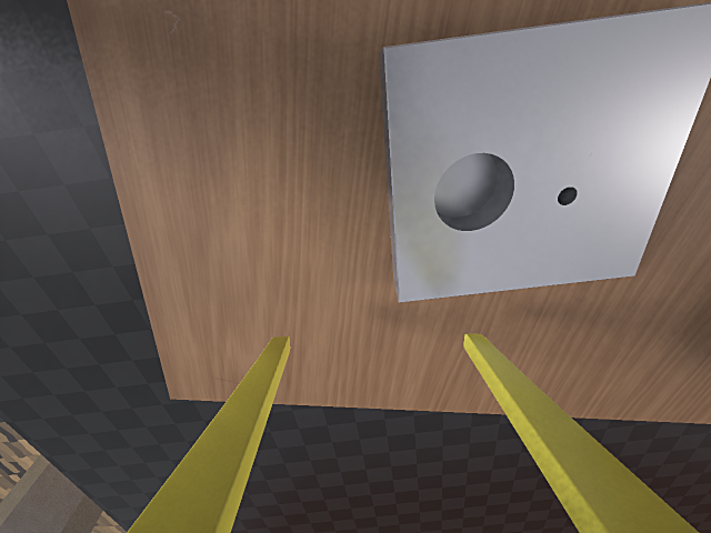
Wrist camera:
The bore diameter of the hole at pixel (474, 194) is 3 centimeters.
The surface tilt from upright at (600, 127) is 90°.
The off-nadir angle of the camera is 30°.
